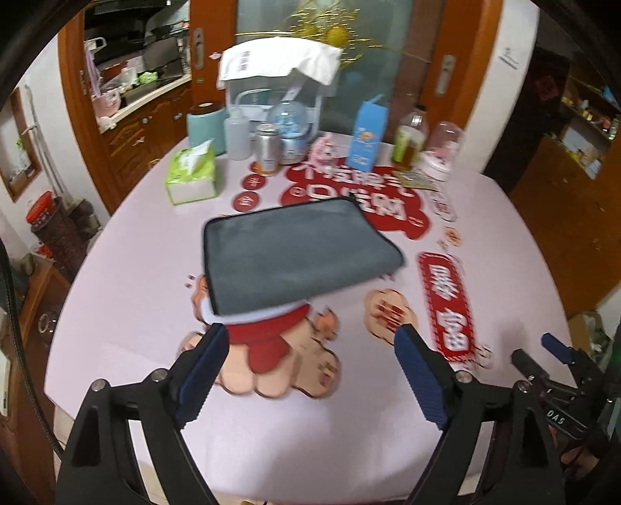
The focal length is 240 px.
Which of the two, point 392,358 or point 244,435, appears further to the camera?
point 392,358

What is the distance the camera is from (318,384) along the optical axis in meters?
0.27

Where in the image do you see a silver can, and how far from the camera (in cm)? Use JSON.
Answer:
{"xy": [267, 147], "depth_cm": 45.2}

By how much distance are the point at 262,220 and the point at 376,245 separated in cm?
20.0

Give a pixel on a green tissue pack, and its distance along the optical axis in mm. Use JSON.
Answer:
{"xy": [192, 174], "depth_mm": 399}

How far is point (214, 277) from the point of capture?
31.0cm

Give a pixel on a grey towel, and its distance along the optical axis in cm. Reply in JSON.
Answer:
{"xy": [295, 253], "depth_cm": 36.8}

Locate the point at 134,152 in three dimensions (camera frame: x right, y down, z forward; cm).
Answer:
(-111.7, -70.9, 110.0)

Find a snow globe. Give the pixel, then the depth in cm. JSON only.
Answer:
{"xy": [291, 128], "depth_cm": 48.6}

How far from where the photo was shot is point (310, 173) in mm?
530

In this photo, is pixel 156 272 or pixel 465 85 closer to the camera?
pixel 156 272

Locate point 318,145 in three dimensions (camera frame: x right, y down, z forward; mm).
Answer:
(20, -261, 482)

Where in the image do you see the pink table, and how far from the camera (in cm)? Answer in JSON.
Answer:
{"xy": [128, 302], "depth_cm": 29.6}

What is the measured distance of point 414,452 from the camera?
21.6 centimetres

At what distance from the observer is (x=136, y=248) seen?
14.02 inches

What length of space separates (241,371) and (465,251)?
0.48 m

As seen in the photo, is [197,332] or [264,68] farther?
[264,68]

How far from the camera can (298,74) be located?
446 mm

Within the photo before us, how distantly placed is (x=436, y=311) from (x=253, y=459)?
13.51 inches

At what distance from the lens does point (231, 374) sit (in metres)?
0.26

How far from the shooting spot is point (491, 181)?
709 mm

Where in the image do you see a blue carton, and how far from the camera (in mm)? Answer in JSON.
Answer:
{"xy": [369, 135], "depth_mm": 484}

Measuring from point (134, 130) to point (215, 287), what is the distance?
4.937ft
